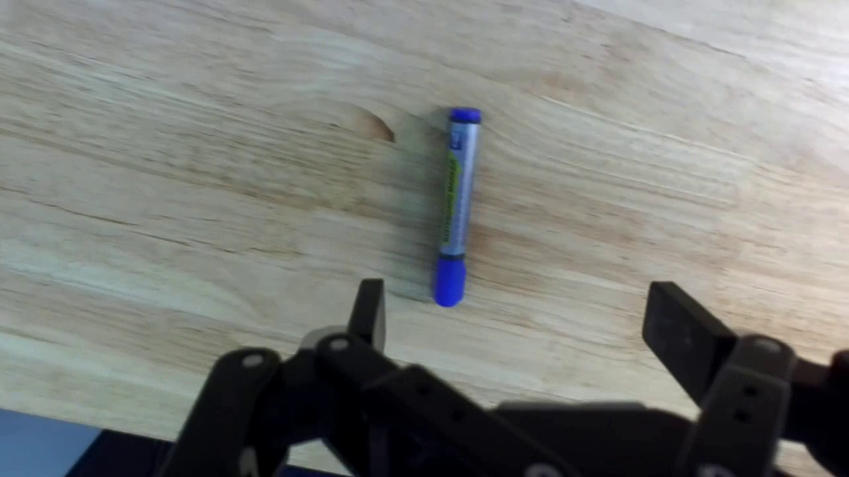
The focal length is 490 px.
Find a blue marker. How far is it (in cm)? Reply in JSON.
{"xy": [449, 280], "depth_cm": 31.5}
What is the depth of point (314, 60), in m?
0.28
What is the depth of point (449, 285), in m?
0.32
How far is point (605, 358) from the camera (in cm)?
35.9
